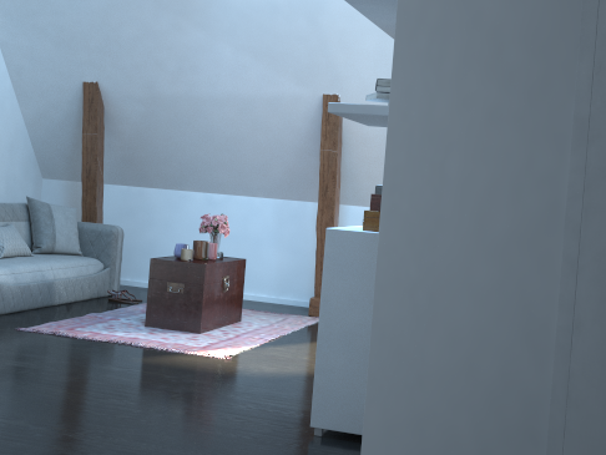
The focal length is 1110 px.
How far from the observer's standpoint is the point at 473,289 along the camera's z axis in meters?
2.53

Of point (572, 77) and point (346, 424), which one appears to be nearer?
point (572, 77)

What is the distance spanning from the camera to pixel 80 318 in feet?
26.0

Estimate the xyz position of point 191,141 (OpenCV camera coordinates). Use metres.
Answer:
(-1.01, -0.78, 9.93)

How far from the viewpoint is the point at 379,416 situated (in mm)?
2827

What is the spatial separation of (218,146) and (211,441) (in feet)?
18.0

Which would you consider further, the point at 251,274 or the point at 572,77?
the point at 251,274

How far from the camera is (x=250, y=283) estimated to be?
10225 millimetres

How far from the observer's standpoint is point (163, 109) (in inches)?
384

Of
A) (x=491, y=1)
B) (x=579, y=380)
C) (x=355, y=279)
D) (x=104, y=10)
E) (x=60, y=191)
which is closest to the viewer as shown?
(x=579, y=380)

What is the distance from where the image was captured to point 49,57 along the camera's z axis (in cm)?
969

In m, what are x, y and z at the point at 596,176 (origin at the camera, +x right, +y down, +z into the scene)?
(0.57, -0.10, 2.20)

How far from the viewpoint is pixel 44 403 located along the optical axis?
16.7 feet

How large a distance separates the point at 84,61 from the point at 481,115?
7.55 meters

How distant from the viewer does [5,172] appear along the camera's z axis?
10070 mm

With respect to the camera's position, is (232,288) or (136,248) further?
(136,248)

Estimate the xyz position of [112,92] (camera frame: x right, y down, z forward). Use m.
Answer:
(-1.70, -1.21, 9.78)

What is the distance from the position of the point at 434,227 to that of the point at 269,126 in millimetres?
6994

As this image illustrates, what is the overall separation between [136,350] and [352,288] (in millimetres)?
2305

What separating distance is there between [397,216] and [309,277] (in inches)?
287

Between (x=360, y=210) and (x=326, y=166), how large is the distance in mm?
795

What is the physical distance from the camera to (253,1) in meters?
8.75

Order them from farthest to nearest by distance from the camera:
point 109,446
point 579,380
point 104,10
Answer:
point 104,10 > point 109,446 > point 579,380
